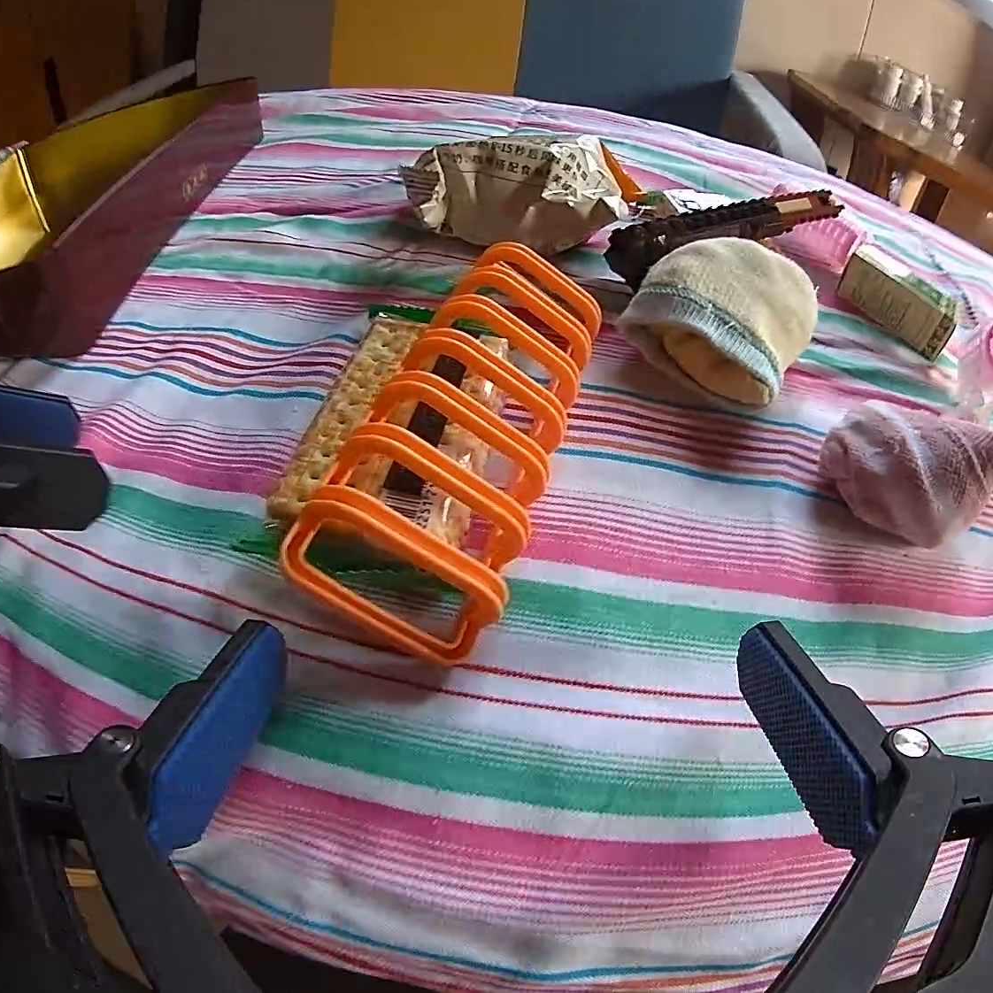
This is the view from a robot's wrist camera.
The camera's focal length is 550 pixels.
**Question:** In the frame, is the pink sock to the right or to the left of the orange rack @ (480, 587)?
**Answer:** right

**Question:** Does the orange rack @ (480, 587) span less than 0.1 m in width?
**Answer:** yes

